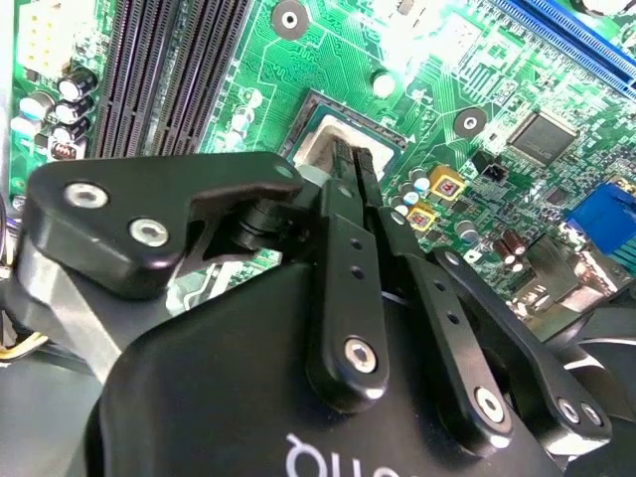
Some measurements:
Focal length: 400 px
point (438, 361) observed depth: 8.0 cm
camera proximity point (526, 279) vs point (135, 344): Point (135, 344)
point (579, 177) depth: 16.4 cm
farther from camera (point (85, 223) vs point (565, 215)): Point (565, 215)
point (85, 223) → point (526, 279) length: 19.7 cm
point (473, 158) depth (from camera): 15.9 cm
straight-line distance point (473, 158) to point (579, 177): 4.8 cm
